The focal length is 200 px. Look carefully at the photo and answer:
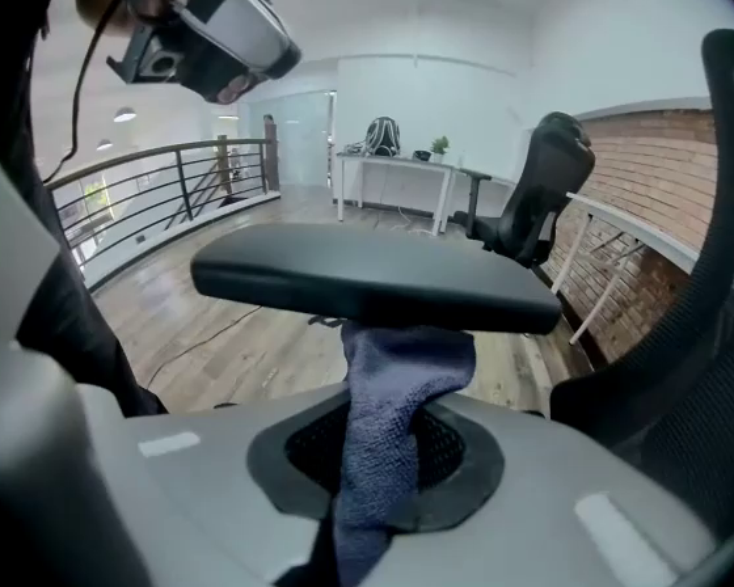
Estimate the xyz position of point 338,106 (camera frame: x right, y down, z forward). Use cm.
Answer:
(-41.7, -245.3, 202.7)

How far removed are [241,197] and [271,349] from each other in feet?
9.73

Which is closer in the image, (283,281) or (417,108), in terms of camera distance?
(283,281)

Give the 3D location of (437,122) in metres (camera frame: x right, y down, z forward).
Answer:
(0.791, -2.018, 1.804)

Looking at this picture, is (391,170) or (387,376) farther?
(391,170)

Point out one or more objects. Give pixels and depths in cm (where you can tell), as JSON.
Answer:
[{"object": "blue cloth", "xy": [401, 372], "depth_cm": 9.4}, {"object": "armrest", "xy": [380, 281]}]

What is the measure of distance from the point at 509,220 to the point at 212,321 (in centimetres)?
155.6

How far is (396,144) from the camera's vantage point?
64.98 inches

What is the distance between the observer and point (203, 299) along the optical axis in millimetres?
1020

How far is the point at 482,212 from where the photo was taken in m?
2.28

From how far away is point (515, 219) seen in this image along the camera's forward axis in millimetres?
767

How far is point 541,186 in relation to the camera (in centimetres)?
62.6

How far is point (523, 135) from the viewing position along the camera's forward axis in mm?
1503

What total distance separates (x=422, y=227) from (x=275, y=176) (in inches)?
106.70

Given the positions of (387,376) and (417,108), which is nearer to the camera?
(387,376)

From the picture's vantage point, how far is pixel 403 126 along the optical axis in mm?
1952

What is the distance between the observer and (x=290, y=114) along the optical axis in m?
2.73

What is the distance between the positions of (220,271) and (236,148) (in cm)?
380.1
